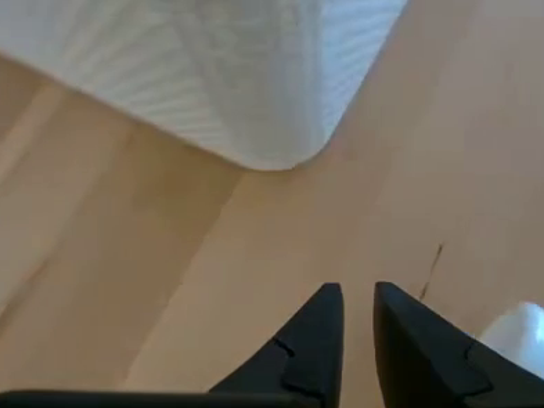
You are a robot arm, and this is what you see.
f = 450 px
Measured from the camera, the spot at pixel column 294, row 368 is 6.2 cm away.
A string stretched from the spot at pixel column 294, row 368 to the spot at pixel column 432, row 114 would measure 12.3 cm.
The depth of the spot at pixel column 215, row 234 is 15.1 cm.
